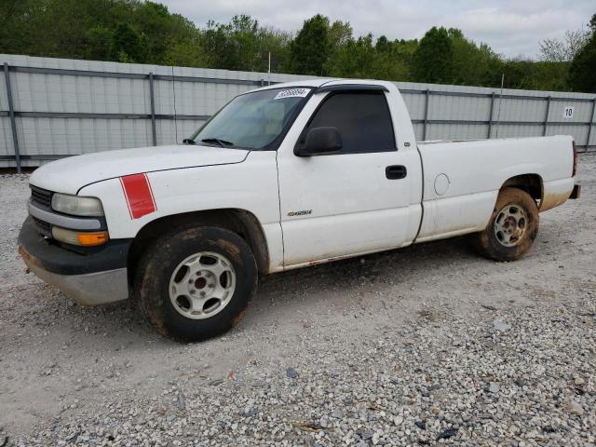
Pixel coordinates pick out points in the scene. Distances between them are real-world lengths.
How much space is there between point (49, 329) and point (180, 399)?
59.4 inches

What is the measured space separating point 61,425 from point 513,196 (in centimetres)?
459

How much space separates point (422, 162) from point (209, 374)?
256 centimetres

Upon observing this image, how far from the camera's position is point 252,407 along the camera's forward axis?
2631 millimetres

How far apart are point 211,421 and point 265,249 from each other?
4.44ft

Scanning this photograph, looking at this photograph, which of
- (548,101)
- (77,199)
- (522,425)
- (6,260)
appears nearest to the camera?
(522,425)

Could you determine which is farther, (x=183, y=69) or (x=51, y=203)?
(x=183, y=69)

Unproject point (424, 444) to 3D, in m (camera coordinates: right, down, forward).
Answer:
(0.63, 1.10, 2.32)

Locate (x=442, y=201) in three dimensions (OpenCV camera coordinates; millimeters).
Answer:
(1360, -206, 4383)

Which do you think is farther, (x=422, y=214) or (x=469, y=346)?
(x=422, y=214)

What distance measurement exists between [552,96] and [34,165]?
1903 cm

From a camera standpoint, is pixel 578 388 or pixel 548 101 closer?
pixel 578 388

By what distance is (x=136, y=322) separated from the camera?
3707mm

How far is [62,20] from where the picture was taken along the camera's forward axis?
133ft

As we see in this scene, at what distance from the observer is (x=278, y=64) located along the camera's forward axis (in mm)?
50969

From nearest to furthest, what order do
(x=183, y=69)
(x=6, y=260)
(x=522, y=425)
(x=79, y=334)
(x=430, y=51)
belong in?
(x=522, y=425) → (x=79, y=334) → (x=6, y=260) → (x=183, y=69) → (x=430, y=51)

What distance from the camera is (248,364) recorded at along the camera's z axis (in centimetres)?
309

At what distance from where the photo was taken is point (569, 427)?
241 centimetres

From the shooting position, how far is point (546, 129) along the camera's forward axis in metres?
19.5

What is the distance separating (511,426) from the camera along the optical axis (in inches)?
96.0

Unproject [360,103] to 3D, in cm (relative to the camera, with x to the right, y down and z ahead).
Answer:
(55, -104, 405)

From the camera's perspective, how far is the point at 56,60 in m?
11.4

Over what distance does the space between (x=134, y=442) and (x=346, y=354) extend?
1.45 metres
